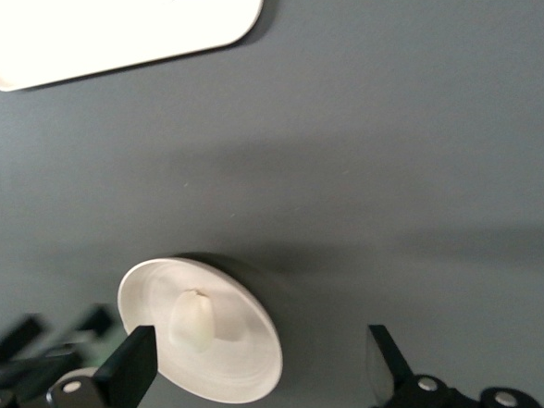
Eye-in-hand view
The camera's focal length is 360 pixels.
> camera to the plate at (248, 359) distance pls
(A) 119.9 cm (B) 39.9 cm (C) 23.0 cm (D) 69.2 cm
B
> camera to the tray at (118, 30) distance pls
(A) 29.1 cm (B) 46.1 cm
A
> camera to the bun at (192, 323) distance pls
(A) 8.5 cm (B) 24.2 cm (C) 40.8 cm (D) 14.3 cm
C
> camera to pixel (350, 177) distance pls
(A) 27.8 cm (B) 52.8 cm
A
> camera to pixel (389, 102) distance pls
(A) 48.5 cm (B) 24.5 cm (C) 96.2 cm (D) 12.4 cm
B
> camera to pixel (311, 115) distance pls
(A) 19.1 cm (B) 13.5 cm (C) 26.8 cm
C
